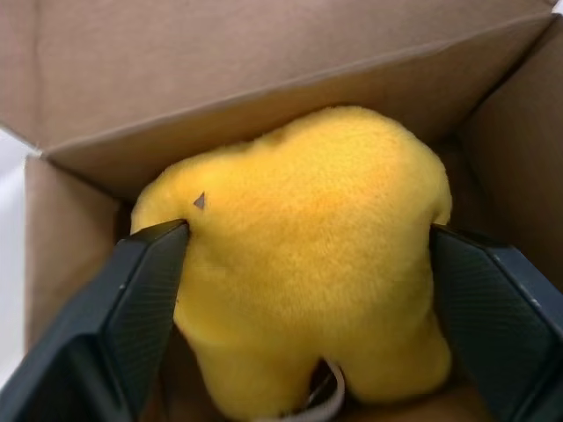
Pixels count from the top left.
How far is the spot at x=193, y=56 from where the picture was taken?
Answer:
9.6cm, roughly.
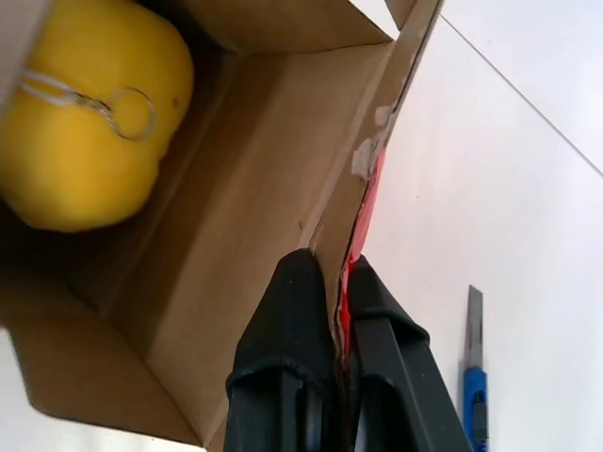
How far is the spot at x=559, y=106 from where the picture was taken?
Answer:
25.7cm, roughly.
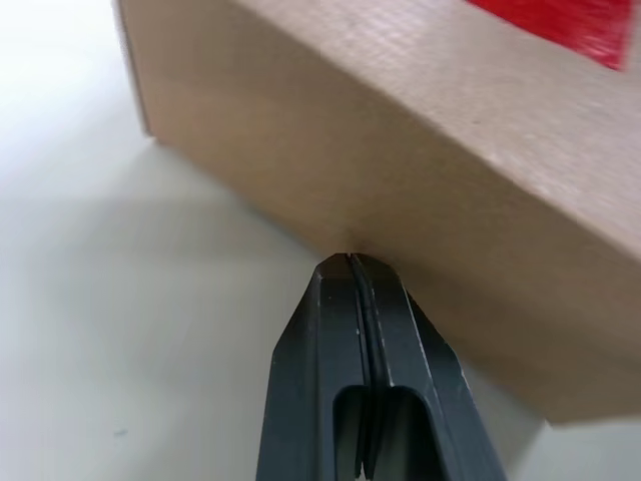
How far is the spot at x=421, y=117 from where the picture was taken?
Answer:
6.1cm, roughly.
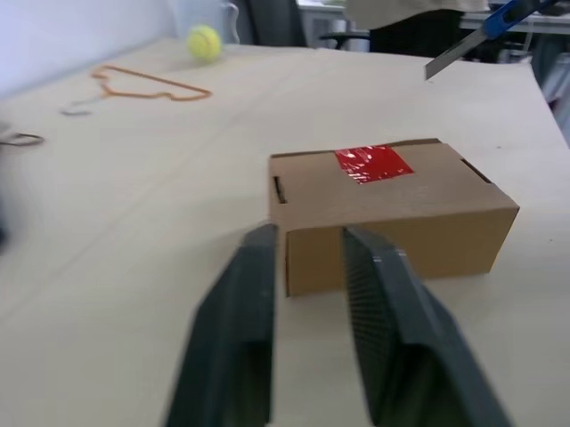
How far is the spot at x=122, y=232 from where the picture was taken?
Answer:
30.4cm, roughly.
